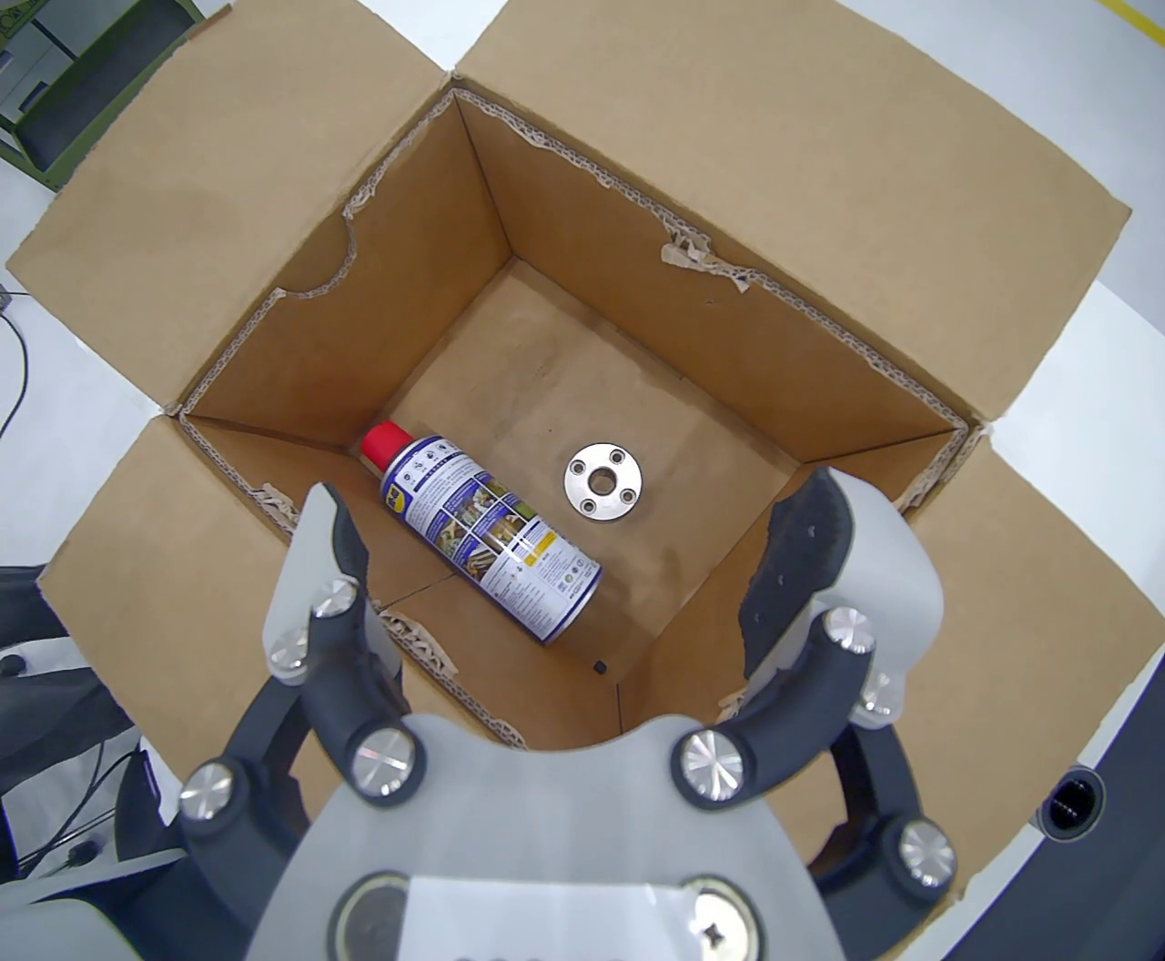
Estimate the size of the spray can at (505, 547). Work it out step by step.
Actual size ≈ 19.2 cm
Opposite edges: (372, 430), (580, 613)
Apparent size = √((580 - 372)² + (613 - 430)²) = 277 px
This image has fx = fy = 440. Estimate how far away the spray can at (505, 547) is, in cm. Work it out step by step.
Depth = focal length × actual size / apparent size = 440 × 19.2 / 277 = 30.5 cm
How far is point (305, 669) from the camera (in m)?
0.077
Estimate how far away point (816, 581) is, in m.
0.073
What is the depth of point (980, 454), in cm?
17.0
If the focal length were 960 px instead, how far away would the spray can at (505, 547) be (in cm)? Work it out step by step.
Depth = focal length × actual size / apparent size = 960 × 19.2 / 277 = 66.5 cm
